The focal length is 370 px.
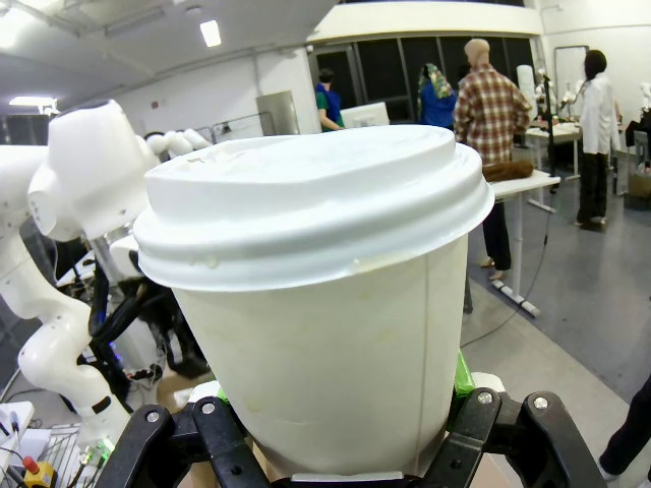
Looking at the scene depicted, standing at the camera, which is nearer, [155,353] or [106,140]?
[106,140]

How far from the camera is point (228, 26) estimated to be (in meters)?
3.828

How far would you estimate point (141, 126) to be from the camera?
554.9 cm

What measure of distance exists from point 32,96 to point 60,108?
1.390m

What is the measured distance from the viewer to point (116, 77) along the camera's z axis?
4.436 meters

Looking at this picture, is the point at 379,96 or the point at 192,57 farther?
the point at 379,96

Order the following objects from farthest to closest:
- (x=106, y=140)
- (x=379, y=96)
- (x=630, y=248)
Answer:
(x=379, y=96) → (x=630, y=248) → (x=106, y=140)

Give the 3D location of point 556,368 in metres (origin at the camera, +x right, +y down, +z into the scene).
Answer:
(1.224, 0.613, 1.625)

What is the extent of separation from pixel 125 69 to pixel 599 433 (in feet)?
19.736

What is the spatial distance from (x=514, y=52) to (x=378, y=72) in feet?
9.711

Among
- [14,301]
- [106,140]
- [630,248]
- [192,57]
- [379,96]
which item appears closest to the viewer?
[106,140]

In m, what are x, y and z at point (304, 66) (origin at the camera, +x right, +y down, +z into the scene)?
(-0.357, -3.206, 5.837)

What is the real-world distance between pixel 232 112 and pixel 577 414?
612.3cm

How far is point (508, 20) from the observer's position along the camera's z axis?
18.865 feet

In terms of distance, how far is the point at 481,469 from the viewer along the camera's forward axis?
0.464m

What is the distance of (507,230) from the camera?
99.96 inches

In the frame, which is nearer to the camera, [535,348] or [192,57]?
[535,348]

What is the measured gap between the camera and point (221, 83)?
5.640m

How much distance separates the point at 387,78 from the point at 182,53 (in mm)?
3513

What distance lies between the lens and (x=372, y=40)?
19.081 feet

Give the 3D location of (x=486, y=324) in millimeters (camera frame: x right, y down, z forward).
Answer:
(1011, 453, 2145)

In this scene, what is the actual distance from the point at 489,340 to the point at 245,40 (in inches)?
200.60

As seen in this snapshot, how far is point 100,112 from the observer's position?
0.925ft
